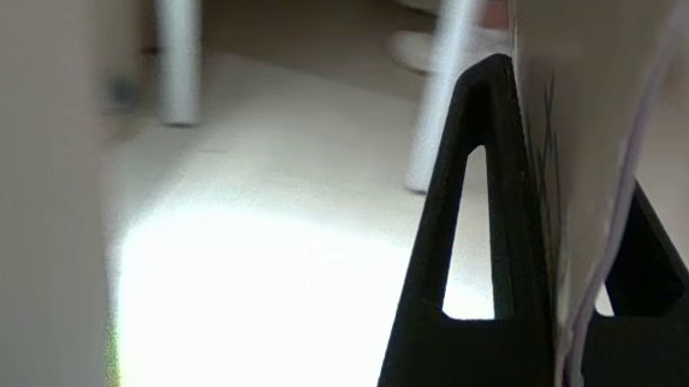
- Tell me: the spot at pixel (309, 118) or the spot at pixel (206, 280), which is nearer the camera?
- The spot at pixel (206, 280) is closer to the camera.
- Tell me: the spot at pixel (191, 88) or the spot at pixel (333, 353), which is nearer the camera?
- The spot at pixel (333, 353) is closer to the camera.
- Tell me: the spot at pixel (379, 308) or the spot at pixel (346, 93), which is nearer the camera?
- The spot at pixel (379, 308) is closer to the camera.
